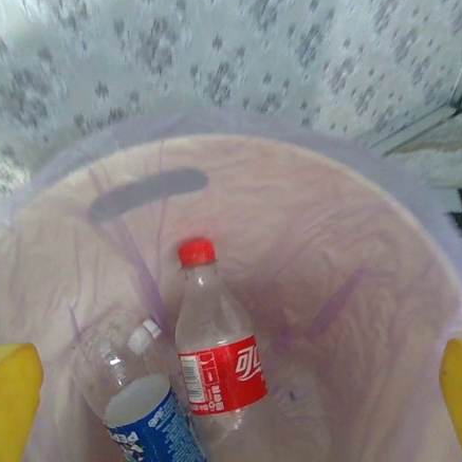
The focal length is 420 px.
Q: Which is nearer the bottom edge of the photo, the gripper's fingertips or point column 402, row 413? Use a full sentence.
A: Point column 402, row 413 is nearer the bottom of the photo than the gripper's fingertips.
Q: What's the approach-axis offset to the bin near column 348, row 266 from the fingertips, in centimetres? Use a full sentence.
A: In the pointing direction, the distance still to close between the jaws and the bin near column 348, row 266 is 17.9 cm.
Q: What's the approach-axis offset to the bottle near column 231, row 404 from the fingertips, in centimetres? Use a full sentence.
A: In the pointing direction, the distance still to close between the jaws and the bottle near column 231, row 404 is 13.9 cm.
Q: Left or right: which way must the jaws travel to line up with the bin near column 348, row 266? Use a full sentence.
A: Relative to my fingers, the bin near column 348, row 266 is on my right.
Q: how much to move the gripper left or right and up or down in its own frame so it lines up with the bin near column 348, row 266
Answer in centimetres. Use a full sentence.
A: To line the gripper up with the bin near column 348, row 266 in its own frame, it should move 7.8 cm right and 9.1 cm down.
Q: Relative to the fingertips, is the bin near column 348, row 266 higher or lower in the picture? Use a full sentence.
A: In the picture, the bin near column 348, row 266 appears higher than the fingertips.
